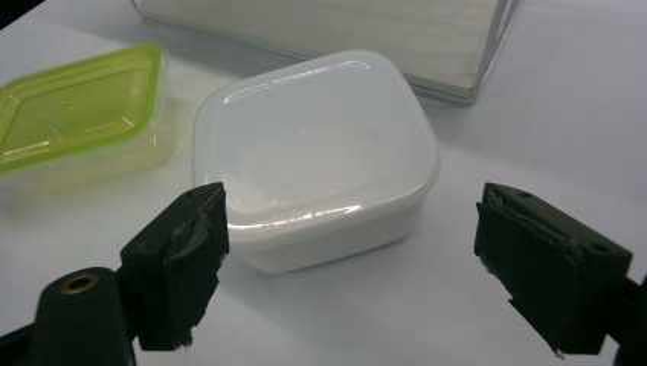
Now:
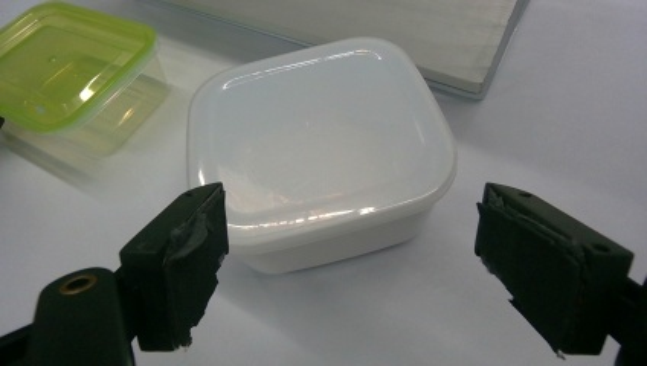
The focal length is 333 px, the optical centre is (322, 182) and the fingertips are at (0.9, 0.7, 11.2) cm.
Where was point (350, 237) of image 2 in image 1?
[344, 234]
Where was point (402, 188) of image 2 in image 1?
[389, 185]
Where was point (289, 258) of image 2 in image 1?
[288, 256]
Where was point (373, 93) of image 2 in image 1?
[362, 101]
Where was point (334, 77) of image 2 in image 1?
[327, 87]
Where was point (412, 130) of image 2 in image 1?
[398, 133]
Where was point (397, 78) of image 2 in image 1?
[384, 86]
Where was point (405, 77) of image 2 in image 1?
[391, 84]
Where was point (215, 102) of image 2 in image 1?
[219, 115]
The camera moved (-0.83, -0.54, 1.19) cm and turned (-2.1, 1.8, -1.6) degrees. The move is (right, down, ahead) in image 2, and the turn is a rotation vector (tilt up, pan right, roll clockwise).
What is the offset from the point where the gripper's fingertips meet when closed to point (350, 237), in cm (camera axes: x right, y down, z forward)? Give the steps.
Same point in image 1: (344, 234)
Lens distortion: small
With the camera's turn undone = (344, 234) rotated by (2.1, -1.8, 1.6) degrees = (332, 222)
Disparity in x = 332 − 350 = -18 px
Pixels from centre = 332 − 322 = 10 px
Depth = (focal length × move right − pixels from centre × move ahead) ÷ disparity = (333 × (-0.83) − 10 × 1.19) ÷ (-18) = (-276.39 − 11.9) ÷ (-18) = -288.29 ÷ (-18) = 16.0 cm
Right of the camera = (x − centre x) × depth ÷ focal length = (350 − 322) × 16.0 ÷ 333 = 1.3 cm
Down from the camera = (y − centre y) × depth ÷ focal length = (237 − 182) × 16.0 ÷ 333 = 2.6 cm
From the fingertips = (right, down, depth) − fingertips = (1.3, 2.6, 16.0) − (0.9, 0.7, 11.2) = (0.4, 1.9, 4.8) cm
Would the fingertips close on that exact spot? no
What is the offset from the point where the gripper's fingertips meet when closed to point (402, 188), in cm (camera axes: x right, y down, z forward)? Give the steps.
Same point in image 1: (389, 185)
Lens distortion: small
With the camera's turn undone = (389, 185) rotated by (2.1, -1.8, 1.6) degrees = (378, 175)
Disparity in x = 378 − 402 = -24 px
Pixels from centre = 378 − 322 = 56 px
Depth = (focal length × move right − pixels from centre × move ahead) ÷ disparity = (333 × (-0.83) − 56 × 1.19) ÷ (-24) = (-276.39 − 66.64) ÷ (-24) = -343.03 ÷ (-24) = 14.3 cm
Right of the camera = (x − centre x) × depth ÷ focal length = (402 − 322) × 14.3 ÷ 333 = 3.4 cm
Down from the camera = (y − centre y) × depth ÷ focal length = (188 − 182) × 14.3 ÷ 333 = 0.3 cm
From the fingertips = (right, down, depth) − fingertips = (3.4, 0.3, 14.3) − (0.9, 0.7, 11.2) = (2.5, -0.4, 3.1) cm
Would the fingertips close on that exact spot? no
